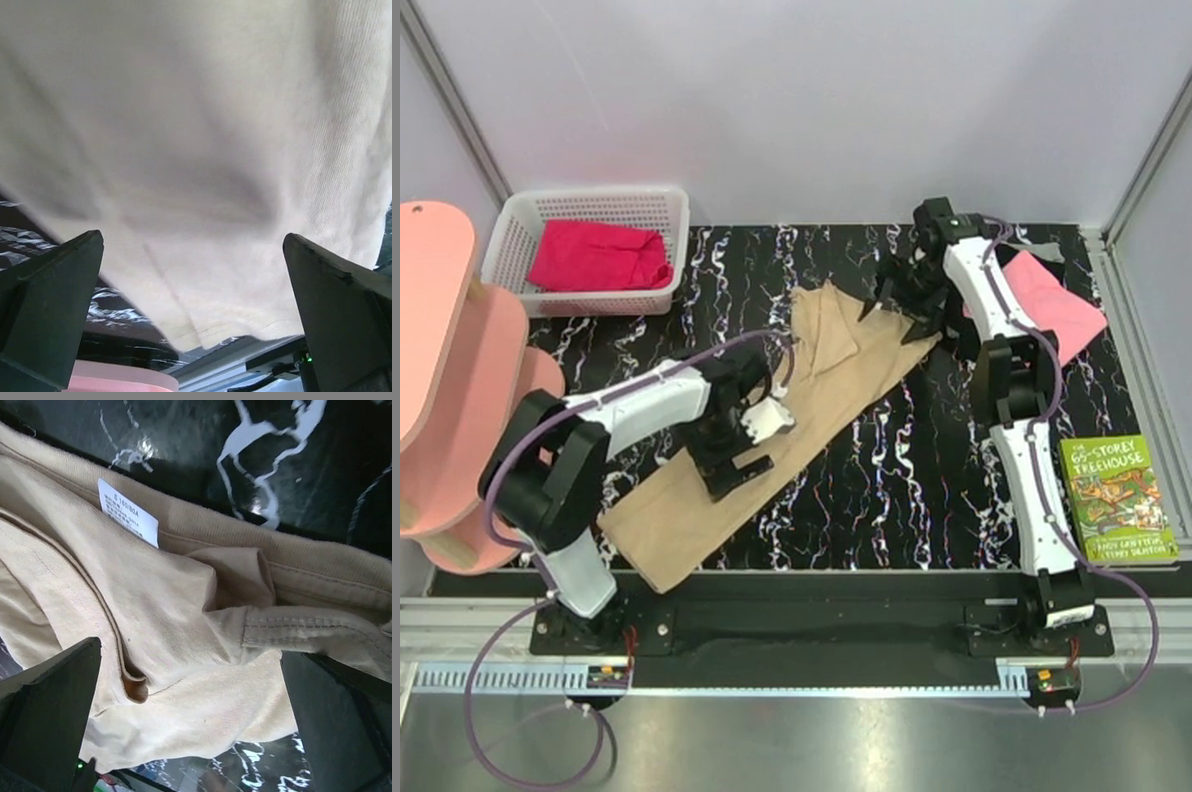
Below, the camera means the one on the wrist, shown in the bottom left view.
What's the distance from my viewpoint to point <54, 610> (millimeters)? About 189 millimeters
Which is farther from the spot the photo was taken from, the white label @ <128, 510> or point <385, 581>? The white label @ <128, 510>
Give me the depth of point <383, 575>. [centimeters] About 9.8 centimeters
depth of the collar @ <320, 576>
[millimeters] About 106 millimeters
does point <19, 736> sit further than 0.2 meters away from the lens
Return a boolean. False
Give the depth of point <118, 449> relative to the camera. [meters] About 0.116 meters
